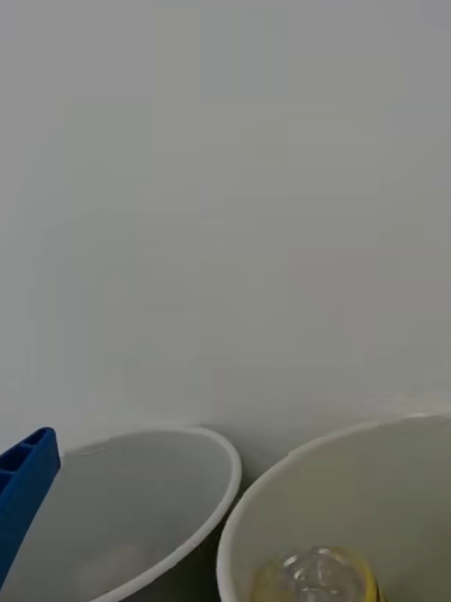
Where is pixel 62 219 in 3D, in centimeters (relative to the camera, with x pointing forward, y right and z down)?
(43.4, -12.6, -6.4)

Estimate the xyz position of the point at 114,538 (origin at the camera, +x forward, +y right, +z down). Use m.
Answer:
(0.439, -0.086, 0.184)

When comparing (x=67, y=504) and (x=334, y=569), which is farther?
(x=67, y=504)

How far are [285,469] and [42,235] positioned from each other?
0.265 m

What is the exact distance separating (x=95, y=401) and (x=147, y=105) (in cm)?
24.5

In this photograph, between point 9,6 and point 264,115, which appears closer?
point 264,115

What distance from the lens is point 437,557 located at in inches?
13.07

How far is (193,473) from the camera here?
1.369 feet

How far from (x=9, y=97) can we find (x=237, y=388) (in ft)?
0.917

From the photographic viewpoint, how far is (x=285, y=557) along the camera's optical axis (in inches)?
11.31

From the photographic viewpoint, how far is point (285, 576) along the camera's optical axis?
0.902 feet

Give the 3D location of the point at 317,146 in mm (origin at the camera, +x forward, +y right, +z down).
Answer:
(335, 57, -96)

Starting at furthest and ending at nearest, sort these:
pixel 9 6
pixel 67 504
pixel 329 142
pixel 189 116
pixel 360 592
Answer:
pixel 67 504
pixel 9 6
pixel 189 116
pixel 329 142
pixel 360 592

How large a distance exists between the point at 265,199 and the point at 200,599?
0.239 m

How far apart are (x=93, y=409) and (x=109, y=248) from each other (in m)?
0.145

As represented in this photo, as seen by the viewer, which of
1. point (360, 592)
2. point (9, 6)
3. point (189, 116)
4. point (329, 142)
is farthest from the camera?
point (9, 6)

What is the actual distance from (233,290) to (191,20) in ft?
0.591

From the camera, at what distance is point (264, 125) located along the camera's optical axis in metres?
0.346

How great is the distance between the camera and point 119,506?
0.447 meters

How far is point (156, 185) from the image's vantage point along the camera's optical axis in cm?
39.0

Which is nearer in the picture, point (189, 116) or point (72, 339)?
point (189, 116)

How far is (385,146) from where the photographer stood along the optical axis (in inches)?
12.49

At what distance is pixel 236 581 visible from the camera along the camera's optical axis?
0.259 meters
